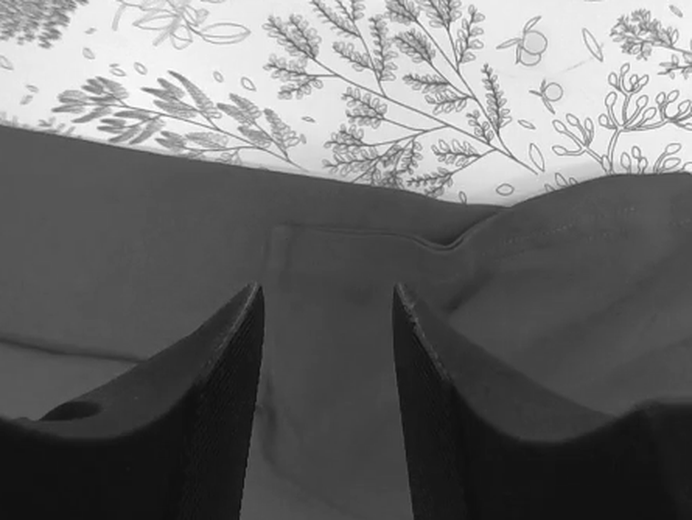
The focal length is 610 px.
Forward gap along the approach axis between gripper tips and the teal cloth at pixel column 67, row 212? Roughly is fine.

Around 8 cm forward.

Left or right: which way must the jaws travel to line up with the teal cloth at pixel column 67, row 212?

My answer: left.

